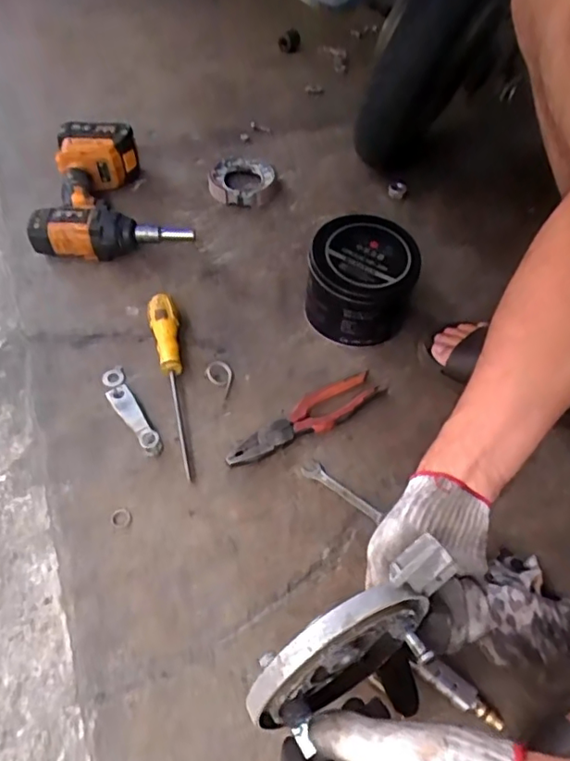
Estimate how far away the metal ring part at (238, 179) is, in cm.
86.9
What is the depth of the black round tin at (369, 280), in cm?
68.1
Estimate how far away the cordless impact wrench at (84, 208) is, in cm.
80.5
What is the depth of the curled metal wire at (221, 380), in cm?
63.3
